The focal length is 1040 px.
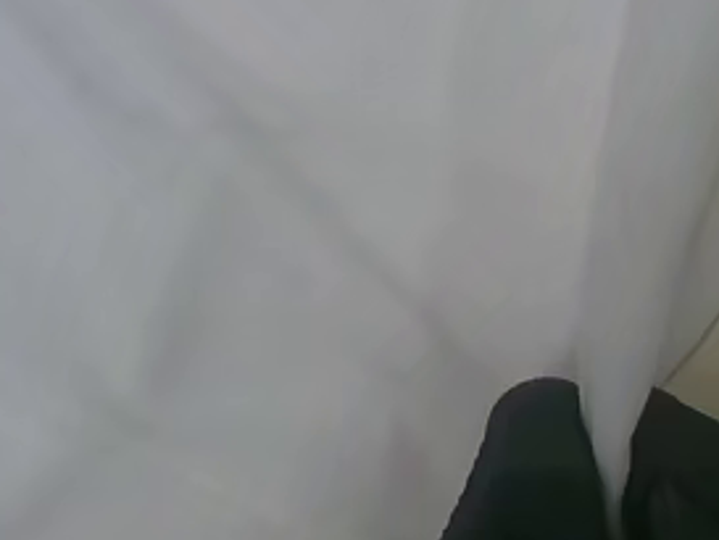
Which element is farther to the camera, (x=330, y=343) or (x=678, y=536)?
(x=330, y=343)

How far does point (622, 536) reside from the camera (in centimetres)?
6.8

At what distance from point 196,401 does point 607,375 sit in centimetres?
4.4

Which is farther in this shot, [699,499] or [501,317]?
[501,317]

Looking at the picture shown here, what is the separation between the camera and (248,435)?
0.103m

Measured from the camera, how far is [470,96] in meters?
0.104

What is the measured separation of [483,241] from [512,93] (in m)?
0.015

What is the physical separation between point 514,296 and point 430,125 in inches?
0.80

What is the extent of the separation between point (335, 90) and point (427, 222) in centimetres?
1.8

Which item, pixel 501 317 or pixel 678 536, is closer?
pixel 678 536

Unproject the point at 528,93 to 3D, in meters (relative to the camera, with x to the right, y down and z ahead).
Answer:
(0.017, -0.017, 0.101)

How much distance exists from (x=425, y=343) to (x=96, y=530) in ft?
0.123

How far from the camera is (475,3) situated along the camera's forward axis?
10.7 centimetres

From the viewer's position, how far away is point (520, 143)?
100mm

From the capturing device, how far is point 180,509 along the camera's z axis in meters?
0.103

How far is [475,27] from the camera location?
0.106 meters

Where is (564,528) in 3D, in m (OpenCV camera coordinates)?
(0.014, 0.017, 0.067)

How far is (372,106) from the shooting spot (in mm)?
108

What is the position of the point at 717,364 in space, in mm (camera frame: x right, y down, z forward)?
(32, 8, 88)

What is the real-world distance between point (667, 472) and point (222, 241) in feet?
0.183

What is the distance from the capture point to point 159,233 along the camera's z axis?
112 mm
